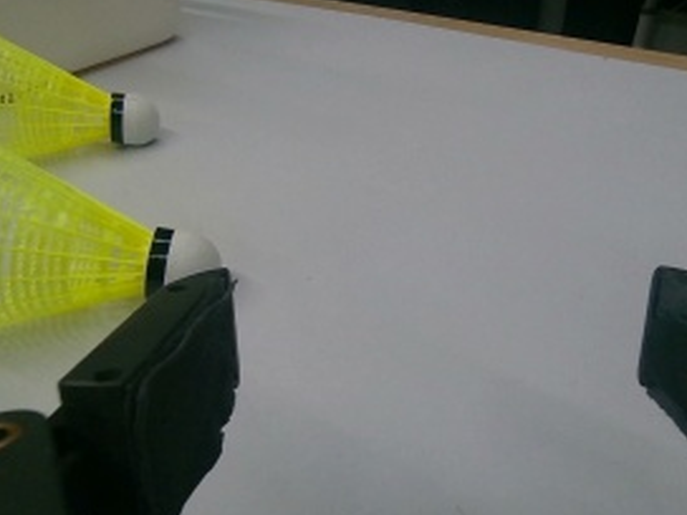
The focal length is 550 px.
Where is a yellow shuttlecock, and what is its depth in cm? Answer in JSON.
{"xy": [39, 112], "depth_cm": 26.9}
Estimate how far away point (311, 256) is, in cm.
22.4
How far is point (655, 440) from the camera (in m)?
0.157
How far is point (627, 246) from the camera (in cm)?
22.9
